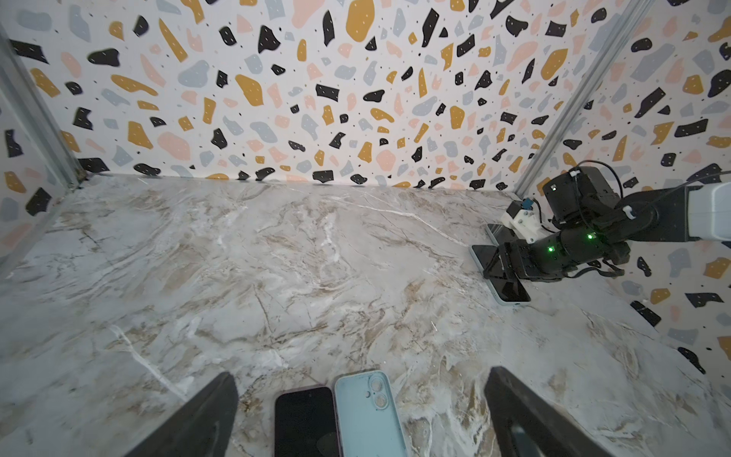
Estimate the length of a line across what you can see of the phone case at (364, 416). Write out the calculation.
Real span ≈ 7.6 cm
Opposite edges: (338, 421), (396, 412)
Span in pixels = √((396 - 338)² + (421 - 412)²) = 59 px
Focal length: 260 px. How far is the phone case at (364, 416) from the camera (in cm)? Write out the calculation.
Distance from the camera = focal length · real span / span in pixels = 260 · 7.6 / 59 = 33.5 cm
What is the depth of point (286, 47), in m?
0.499
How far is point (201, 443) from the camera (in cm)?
7.3
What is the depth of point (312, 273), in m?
0.462
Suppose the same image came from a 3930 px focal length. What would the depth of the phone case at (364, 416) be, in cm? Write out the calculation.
Distance from the camera = focal length · real span / span in pixels = 3930 · 7.6 / 59 = 506.2 cm
